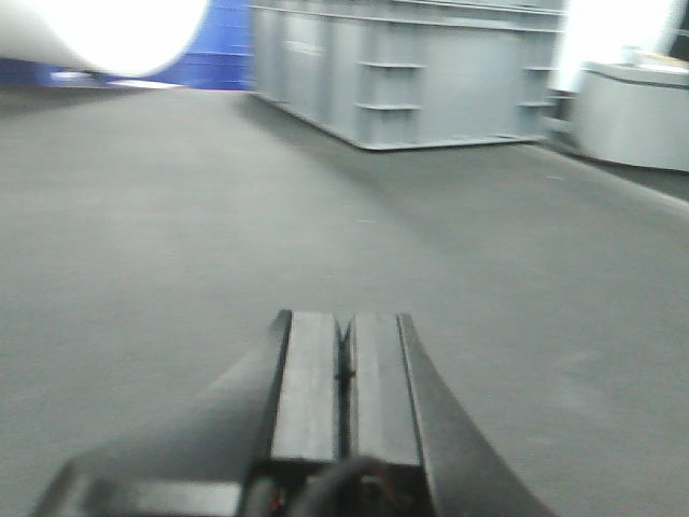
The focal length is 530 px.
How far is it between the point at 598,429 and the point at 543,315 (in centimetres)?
12.1

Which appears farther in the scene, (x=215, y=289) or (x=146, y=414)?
(x=215, y=289)

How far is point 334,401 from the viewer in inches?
3.13

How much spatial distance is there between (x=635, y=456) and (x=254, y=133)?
71.6cm

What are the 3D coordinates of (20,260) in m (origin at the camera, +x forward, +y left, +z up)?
(0.421, 0.244, -0.019)

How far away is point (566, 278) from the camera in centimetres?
46.9

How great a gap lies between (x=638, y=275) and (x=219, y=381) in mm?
501

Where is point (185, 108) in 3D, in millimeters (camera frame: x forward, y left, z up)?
(1009, 275, 240)

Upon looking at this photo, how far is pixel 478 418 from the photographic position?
0.296 m

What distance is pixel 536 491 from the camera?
25.2 cm

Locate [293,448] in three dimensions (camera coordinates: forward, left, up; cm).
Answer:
(6.9, 0.5, -2.8)

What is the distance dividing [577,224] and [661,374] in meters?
0.273

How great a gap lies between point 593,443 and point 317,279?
0.725ft

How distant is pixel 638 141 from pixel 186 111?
768mm

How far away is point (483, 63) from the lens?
843 millimetres

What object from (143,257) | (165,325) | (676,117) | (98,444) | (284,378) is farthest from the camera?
(676,117)

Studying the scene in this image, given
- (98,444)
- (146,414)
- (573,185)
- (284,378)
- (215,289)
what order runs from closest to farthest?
(284,378) < (98,444) < (146,414) < (215,289) < (573,185)

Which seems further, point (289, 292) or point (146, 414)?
point (289, 292)

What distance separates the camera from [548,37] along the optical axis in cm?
88.1

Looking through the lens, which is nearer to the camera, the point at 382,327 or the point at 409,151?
the point at 382,327

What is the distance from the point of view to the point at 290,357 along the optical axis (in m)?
0.091

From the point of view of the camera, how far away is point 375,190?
2.125ft

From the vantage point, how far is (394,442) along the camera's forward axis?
71mm
